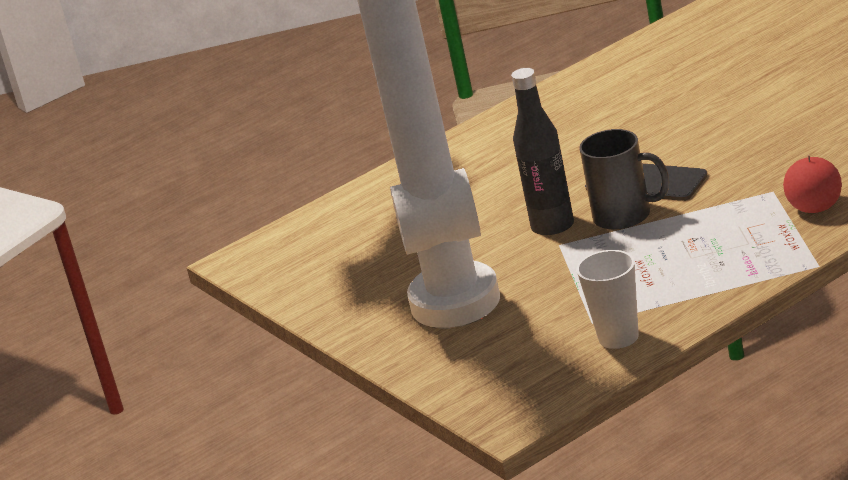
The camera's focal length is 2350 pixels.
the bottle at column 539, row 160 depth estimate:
3.11 m
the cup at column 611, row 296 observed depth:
2.85 m
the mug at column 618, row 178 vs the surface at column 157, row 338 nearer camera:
the mug at column 618, row 178
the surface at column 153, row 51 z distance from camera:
6.01 m
